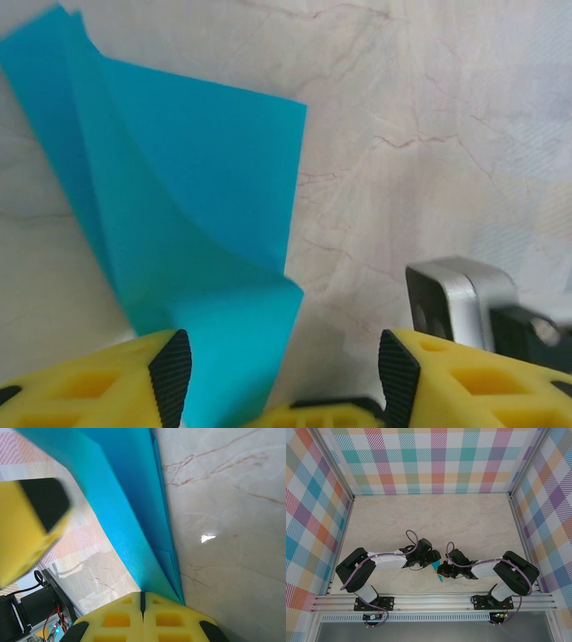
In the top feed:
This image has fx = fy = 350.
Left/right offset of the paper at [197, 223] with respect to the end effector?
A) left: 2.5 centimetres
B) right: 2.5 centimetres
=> A
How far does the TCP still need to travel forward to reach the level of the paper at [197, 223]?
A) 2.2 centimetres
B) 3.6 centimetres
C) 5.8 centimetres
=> A
